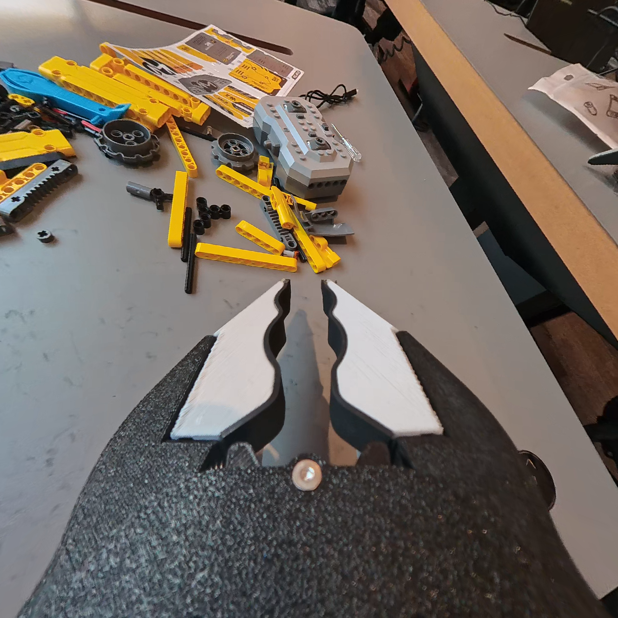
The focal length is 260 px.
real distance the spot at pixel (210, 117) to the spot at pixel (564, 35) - 26.8 inches
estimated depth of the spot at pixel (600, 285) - 7.6 inches
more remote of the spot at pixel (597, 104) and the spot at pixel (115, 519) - The spot at pixel (597, 104)
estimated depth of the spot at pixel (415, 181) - 11.8 inches
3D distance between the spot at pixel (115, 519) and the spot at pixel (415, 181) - 13.8 inches
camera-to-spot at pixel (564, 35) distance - 18.6 inches
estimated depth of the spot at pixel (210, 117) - 9.8 inches
